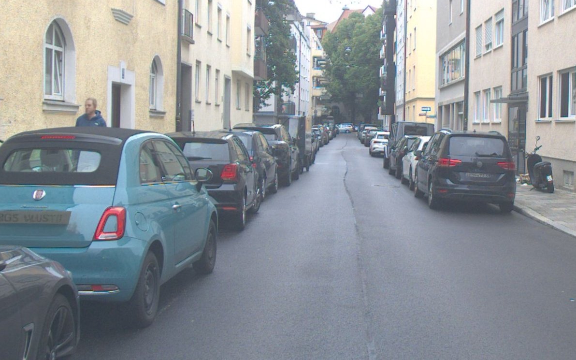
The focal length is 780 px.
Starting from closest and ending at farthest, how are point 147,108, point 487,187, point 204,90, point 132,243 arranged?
point 132,243 → point 487,187 → point 147,108 → point 204,90

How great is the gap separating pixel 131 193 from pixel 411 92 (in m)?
65.2

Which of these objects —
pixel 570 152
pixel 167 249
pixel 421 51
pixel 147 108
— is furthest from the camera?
pixel 421 51

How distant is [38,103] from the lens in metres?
14.8

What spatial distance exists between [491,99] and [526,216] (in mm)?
15915

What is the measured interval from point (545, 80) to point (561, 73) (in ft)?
6.04

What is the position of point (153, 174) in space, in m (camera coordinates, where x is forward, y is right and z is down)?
(6.82, -1.15, -0.05)

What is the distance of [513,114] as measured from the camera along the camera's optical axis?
1065 inches

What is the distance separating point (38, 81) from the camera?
1478 centimetres

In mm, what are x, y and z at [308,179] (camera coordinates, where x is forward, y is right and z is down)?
(24610, 646, -27)

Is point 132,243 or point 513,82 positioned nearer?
point 132,243

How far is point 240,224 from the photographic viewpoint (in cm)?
1193

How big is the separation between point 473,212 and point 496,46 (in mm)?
15893

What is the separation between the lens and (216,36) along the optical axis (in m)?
34.7

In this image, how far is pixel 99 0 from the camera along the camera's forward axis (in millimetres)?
18181

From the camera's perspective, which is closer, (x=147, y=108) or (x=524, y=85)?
(x=147, y=108)

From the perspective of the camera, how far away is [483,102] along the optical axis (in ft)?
106

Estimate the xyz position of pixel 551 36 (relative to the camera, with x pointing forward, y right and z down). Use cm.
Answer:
(2171, 755, -391)

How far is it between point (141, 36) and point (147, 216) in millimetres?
16425

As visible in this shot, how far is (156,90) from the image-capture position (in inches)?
978

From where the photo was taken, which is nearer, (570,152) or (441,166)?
(441,166)

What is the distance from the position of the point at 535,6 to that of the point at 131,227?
66.8 feet

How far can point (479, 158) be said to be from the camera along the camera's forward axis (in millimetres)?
15648
